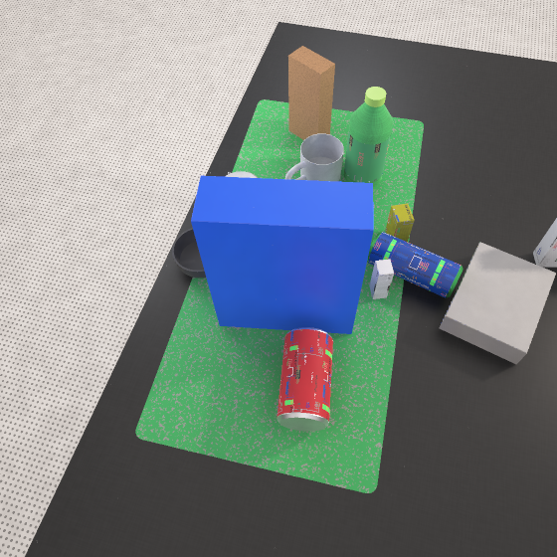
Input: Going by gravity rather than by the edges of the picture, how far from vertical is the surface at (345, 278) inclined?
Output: 0°.
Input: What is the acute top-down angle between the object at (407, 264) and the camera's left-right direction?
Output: 30°.
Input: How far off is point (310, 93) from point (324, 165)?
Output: 0.12 meters.
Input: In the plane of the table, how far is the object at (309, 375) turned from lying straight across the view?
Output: 84°.
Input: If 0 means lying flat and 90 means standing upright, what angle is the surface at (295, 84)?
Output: 90°.
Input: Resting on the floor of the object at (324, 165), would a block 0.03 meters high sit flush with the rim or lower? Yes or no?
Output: Yes.
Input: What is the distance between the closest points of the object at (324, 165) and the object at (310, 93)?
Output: 0.02 meters.
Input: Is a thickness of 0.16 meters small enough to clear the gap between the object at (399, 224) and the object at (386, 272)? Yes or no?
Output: No.
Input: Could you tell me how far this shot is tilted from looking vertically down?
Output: 32°.
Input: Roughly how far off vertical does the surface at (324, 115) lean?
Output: 0°.
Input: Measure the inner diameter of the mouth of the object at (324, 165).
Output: 0.07 meters.
